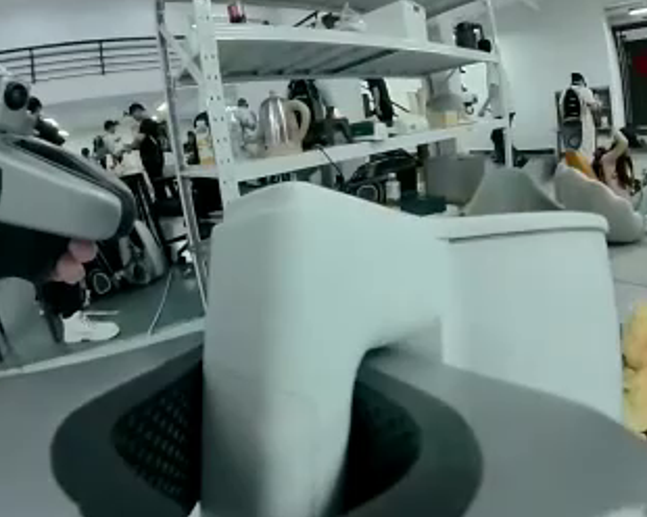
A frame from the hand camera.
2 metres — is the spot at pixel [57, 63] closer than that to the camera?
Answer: No
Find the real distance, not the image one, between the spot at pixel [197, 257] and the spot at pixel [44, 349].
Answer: Roughly 0.92 metres
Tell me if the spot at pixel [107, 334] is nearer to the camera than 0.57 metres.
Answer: No
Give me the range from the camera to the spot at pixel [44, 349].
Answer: Roughly 1.22 metres
